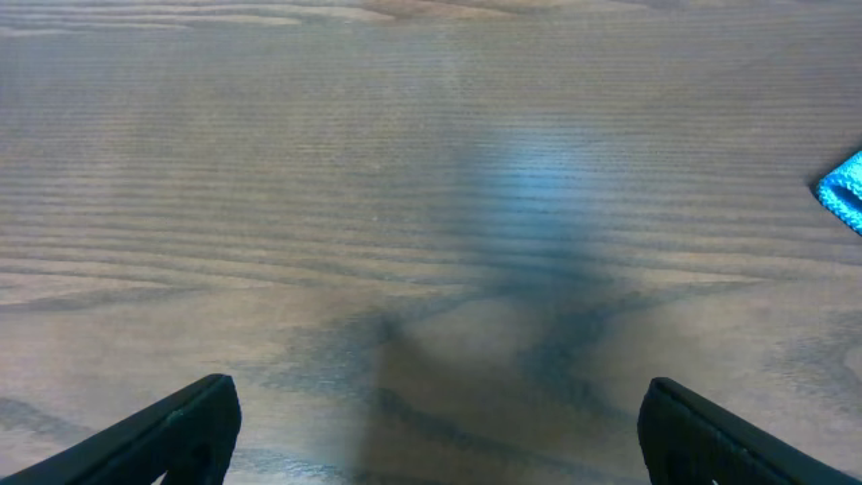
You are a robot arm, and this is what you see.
### Fingertips to the blue cloth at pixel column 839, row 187, what's the distance? No need to be exact.
23 centimeters

